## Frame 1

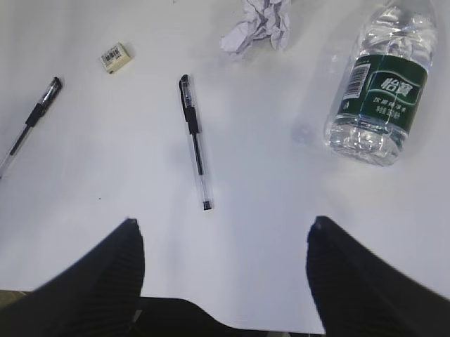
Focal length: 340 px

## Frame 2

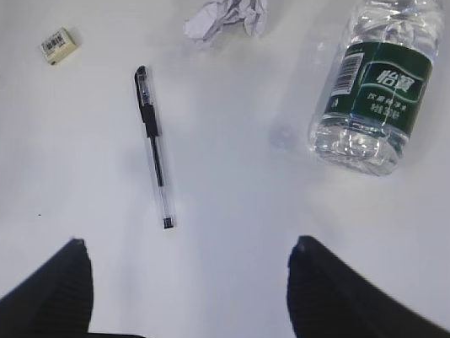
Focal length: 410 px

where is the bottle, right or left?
right

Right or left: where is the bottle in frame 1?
right

